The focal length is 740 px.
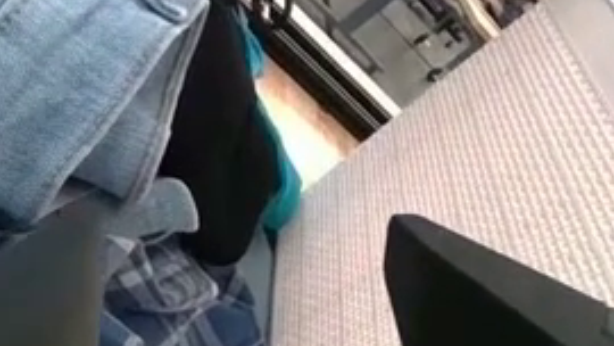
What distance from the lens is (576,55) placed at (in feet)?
1.102

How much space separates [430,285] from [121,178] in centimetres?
10.8

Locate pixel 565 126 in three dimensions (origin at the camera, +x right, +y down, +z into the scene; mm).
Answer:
(100, -19, 314)

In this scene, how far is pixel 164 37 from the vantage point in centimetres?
17.8

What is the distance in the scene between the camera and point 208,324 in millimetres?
312

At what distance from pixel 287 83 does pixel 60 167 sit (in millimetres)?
483

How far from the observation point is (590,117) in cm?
30.7

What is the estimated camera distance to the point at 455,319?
9.0 centimetres

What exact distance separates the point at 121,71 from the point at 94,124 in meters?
0.014

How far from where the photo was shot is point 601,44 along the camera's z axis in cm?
32.9

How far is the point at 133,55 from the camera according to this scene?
173mm

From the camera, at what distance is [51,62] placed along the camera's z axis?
0.164m

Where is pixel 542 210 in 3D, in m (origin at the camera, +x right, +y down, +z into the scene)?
(0.086, 0.013, 0.297)

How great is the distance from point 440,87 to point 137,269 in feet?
0.783

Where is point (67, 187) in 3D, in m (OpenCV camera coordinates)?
(-0.062, 0.004, 0.182)

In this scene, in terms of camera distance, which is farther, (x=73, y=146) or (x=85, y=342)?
(x=73, y=146)

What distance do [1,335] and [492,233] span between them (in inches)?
10.27

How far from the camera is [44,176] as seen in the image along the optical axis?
0.538ft

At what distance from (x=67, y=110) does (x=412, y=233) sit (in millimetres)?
97
